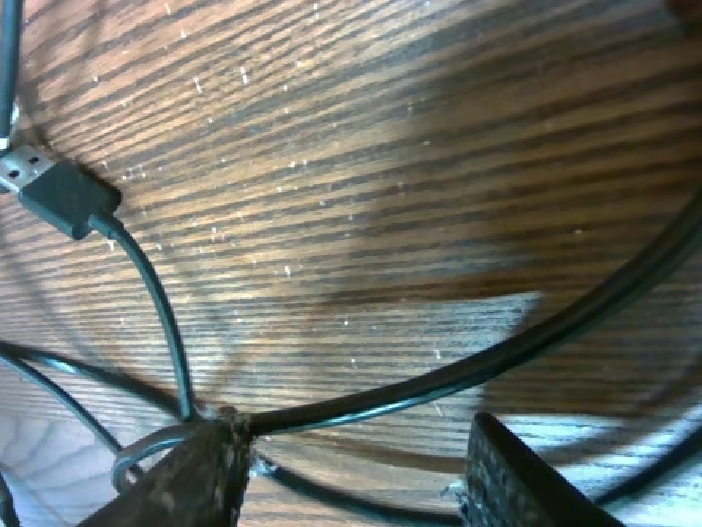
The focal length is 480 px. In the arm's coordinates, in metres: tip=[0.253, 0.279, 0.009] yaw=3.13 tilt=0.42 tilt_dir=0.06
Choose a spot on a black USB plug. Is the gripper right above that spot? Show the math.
Black USB plug: pixel (62, 192)
Going straight down, the gripper lands at: (386, 396)
Gap right in the image ≈ -0.092 m
Gap up in the image ≈ 0.035 m
Image right, in the arm's axes = (cos(yaw), sin(yaw)) = (cos(3.13), sin(3.13)) = (-1.000, 0.012)
Image up, in the arm's axes = (-sin(yaw), cos(yaw)) = (-0.012, -1.000)
Move = gap right × image right + gap up × image up = -0.092 × (-1.000, 0.012) + 0.035 × (-0.012, -1.000) = (0.092, -0.036) m
Target = tip + move = (0.253, 0.279) + (0.092, -0.036) = (0.345, 0.243) m
Length of the move = √(0.092² + (-0.036)²) = 0.099 m
Lined up (within 0.02 m)? 0.099 ≥ 0.02, so no
